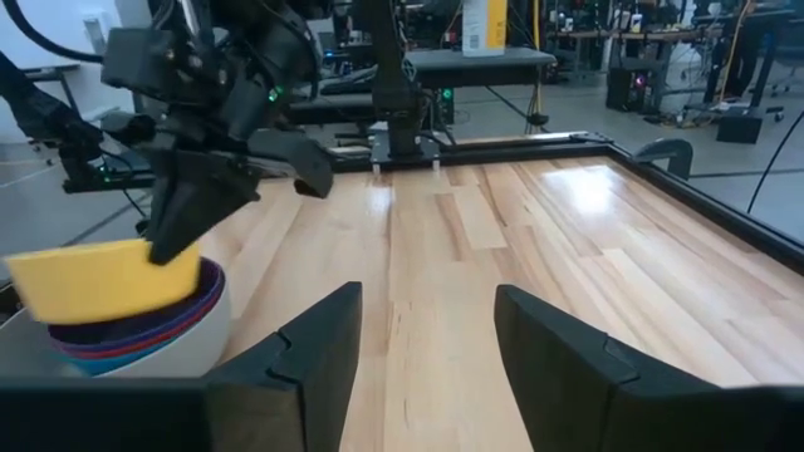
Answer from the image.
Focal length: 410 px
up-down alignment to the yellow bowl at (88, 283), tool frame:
down: 0.069 meters
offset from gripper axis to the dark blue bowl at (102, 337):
left: 0.218 meters and down: 0.114 meters
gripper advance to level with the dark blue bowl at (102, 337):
0.140 meters
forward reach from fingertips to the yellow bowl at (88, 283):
0.134 meters
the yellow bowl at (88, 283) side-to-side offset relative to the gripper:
left: 0.212 meters
